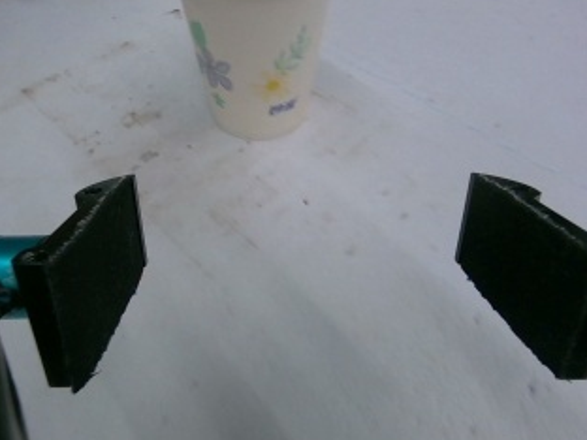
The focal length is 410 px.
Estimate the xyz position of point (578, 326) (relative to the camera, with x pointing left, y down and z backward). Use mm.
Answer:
(-51, 19, -76)

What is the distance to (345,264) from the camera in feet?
0.554

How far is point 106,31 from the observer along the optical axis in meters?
0.269

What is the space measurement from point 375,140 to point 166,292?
0.128 metres

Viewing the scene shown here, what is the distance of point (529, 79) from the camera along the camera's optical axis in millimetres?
247

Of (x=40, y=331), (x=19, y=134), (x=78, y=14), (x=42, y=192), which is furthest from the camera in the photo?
(x=78, y=14)

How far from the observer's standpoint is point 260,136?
0.680 feet

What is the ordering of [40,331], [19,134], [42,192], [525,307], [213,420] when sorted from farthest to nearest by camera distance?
[19,134], [42,192], [213,420], [525,307], [40,331]

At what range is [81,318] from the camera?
0.072 meters

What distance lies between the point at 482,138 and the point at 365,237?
0.302 ft

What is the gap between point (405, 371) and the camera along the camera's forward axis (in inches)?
5.67

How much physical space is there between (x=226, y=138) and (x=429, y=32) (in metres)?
0.163

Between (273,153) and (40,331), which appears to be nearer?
(40,331)

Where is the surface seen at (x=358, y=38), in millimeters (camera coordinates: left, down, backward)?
(-42, -119, -270)

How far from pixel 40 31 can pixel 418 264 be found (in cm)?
28.5

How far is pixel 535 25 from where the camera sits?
0.927 feet

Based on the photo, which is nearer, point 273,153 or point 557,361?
point 557,361

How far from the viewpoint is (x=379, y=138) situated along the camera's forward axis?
214mm

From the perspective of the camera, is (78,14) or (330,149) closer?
(330,149)

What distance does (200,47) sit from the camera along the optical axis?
0.176 meters

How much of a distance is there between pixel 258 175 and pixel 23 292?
0.138 metres

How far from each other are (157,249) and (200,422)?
0.071 metres

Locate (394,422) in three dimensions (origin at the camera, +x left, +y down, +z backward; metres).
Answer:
(-0.033, 0.066, -0.134)
